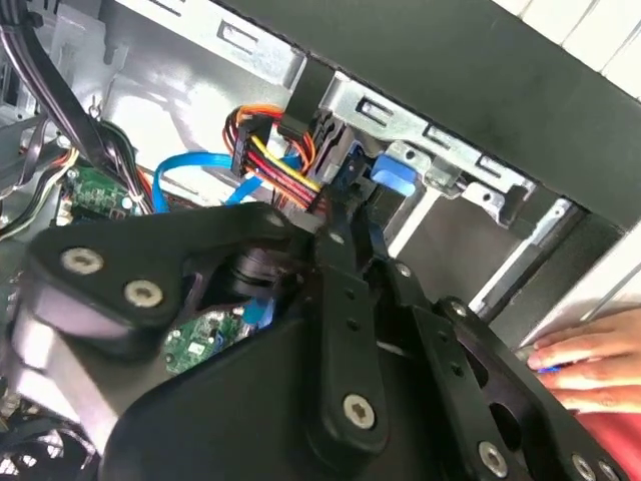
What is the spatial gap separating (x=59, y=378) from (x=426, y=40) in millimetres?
120

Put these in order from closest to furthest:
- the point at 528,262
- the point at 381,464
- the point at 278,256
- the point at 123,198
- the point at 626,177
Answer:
the point at 381,464 < the point at 278,256 < the point at 626,177 < the point at 528,262 < the point at 123,198

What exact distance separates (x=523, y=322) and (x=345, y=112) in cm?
11.3

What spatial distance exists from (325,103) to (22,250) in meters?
0.32

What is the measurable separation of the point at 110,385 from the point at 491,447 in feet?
0.21

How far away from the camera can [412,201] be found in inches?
6.33

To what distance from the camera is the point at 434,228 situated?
26.5 cm

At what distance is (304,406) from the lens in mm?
66

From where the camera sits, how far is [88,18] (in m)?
0.21

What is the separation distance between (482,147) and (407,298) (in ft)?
0.19

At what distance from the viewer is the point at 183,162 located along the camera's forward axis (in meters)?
0.17

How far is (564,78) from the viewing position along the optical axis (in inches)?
4.71

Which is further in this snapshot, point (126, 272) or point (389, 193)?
point (389, 193)

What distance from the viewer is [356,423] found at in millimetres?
60

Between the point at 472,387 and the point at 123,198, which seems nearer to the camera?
the point at 472,387

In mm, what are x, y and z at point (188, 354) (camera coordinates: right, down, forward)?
(-124, 111, 380)

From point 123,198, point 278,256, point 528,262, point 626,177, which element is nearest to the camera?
point 278,256

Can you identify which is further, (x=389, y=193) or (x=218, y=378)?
(x=389, y=193)

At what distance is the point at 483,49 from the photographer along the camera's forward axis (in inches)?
4.54

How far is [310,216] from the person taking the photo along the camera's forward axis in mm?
128

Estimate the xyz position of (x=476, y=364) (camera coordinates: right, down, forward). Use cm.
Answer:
(4.1, 3.3, 10.4)

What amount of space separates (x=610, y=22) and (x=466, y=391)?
1.041ft

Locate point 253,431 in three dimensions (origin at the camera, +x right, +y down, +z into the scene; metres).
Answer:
(-0.010, 0.029, 0.059)
